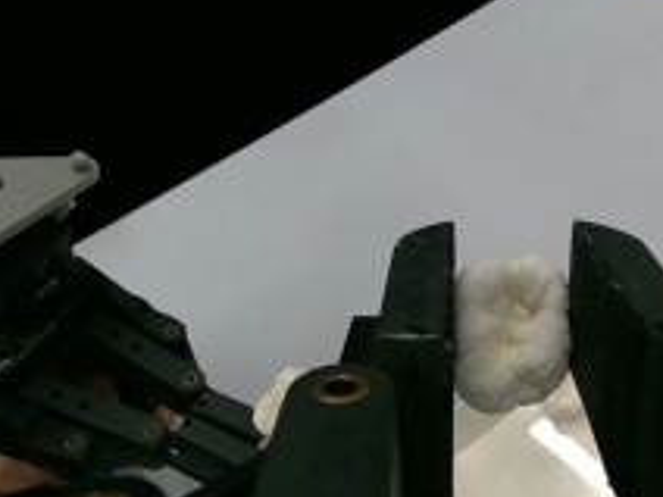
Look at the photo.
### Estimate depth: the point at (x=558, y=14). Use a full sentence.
The distance between the lens and the point at (x=558, y=14) is 19.6 in.

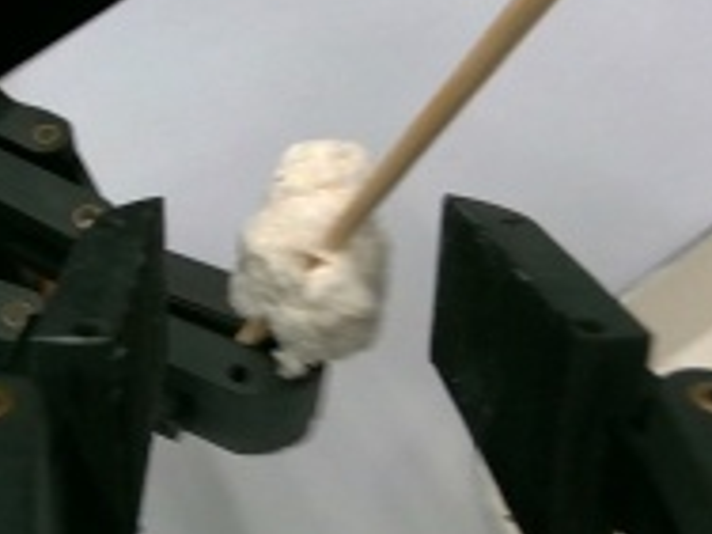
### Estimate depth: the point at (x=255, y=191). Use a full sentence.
The distance between the lens and the point at (x=255, y=191) is 10.7 in.

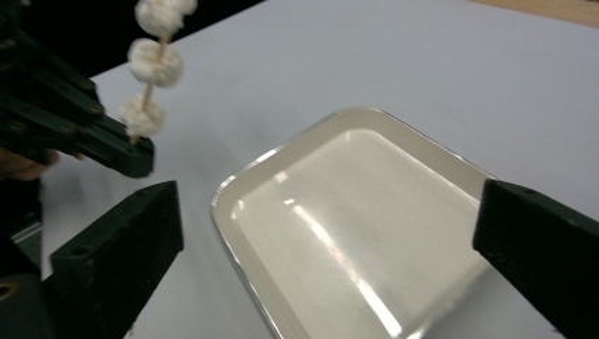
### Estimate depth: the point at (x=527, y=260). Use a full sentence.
The distance between the lens and the point at (x=527, y=260) is 2.9 in.

